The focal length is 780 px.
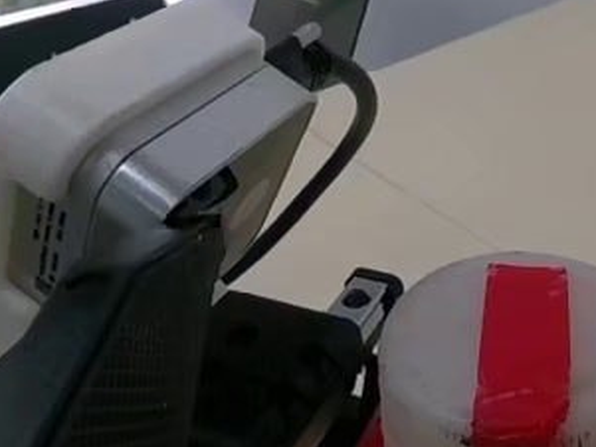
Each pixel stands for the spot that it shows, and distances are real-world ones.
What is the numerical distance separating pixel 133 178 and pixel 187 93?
1.6 centimetres

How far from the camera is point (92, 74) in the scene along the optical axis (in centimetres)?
11.6

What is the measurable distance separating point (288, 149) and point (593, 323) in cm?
5.8

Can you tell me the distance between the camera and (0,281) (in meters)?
0.131

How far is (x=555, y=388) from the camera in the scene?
0.088 meters

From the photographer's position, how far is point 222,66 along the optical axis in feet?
0.398

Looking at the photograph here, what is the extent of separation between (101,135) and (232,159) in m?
0.018

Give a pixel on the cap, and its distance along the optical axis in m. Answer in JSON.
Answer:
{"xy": [519, 396], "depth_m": 0.088}

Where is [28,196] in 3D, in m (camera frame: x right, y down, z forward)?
(-0.038, -0.004, 0.117)

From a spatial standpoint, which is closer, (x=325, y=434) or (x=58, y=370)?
(x=58, y=370)

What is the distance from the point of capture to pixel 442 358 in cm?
9.8

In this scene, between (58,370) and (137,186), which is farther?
(137,186)

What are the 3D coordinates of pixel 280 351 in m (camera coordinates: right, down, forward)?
(-0.003, 0.022, 0.139)

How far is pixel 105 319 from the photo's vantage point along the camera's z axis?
0.072 metres

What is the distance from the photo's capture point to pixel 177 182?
11.1 cm

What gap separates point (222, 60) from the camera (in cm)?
12.1

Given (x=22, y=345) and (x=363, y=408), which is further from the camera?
(x=363, y=408)
